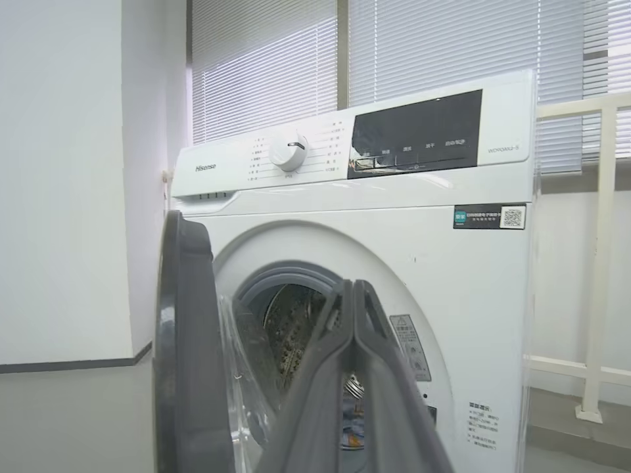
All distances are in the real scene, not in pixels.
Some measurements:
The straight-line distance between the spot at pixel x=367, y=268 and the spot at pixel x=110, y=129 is 146.4 cm.
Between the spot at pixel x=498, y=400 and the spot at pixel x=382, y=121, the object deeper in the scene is the spot at pixel x=382, y=121.
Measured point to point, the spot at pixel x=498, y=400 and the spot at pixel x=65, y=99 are 173.2 cm apart.
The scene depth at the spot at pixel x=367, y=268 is 37.6 cm.
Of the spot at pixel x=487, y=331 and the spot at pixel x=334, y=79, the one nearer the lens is the spot at pixel x=487, y=331.
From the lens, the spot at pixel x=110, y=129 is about 140.0 cm away.
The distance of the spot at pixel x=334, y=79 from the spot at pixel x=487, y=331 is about 141.1 cm.
